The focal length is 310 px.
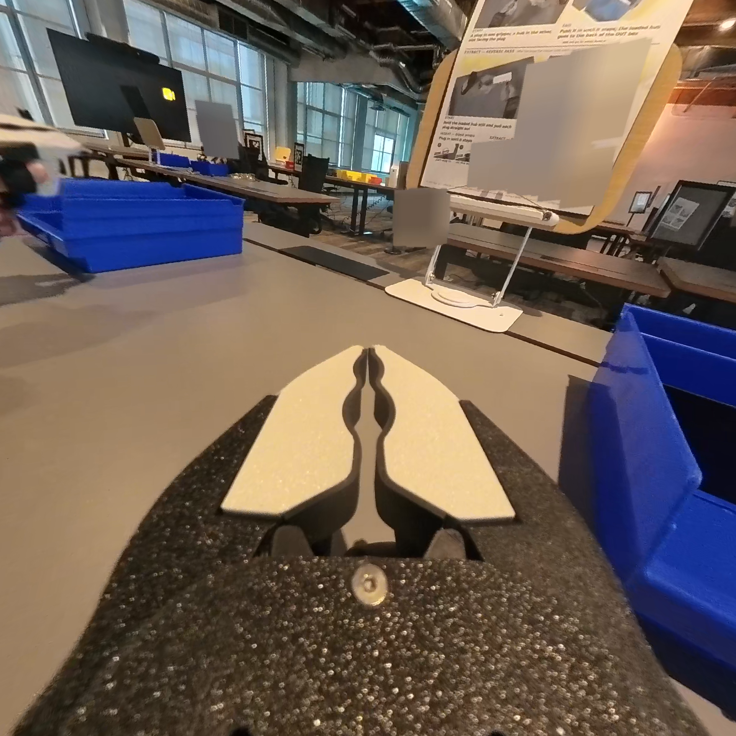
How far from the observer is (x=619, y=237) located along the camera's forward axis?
3.423m

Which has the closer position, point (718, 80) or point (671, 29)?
point (671, 29)

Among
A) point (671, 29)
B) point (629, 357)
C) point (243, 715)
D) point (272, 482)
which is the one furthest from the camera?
point (671, 29)

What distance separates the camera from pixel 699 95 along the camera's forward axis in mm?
4720

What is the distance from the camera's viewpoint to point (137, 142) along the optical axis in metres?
4.846

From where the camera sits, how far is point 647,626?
0.559 ft

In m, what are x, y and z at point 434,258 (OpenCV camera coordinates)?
(0.130, -0.215, 0.605)

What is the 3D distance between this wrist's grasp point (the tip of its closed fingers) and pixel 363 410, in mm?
153

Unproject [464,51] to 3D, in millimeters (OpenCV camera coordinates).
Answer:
(156, -511, 498)

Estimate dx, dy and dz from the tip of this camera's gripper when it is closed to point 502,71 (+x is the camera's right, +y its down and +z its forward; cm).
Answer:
(20.8, -44.6, 33.3)

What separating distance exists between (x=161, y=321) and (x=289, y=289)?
0.655 feet

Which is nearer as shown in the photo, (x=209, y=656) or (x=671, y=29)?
(x=209, y=656)

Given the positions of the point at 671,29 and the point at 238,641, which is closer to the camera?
the point at 238,641

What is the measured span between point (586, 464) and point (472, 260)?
6.037ft

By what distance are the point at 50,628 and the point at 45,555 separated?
0.039 m

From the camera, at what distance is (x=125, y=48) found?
4.330 metres

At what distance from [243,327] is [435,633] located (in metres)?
0.394

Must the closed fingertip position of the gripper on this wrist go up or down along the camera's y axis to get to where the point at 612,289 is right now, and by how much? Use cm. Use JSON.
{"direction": "up", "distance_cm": 35.0}

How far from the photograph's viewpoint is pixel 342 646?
42mm

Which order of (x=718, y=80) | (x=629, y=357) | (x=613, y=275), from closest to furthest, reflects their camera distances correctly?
(x=629, y=357) → (x=613, y=275) → (x=718, y=80)

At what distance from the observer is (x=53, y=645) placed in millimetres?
134

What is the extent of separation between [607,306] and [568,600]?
1.777m

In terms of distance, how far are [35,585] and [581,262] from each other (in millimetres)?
1997

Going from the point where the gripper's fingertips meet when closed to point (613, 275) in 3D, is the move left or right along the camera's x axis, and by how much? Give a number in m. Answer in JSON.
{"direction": "right", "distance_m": 1.115}

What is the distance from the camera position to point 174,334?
0.355 m

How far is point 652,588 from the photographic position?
14.1 cm

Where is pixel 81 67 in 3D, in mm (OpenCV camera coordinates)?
(-3803, -3986, 4098)
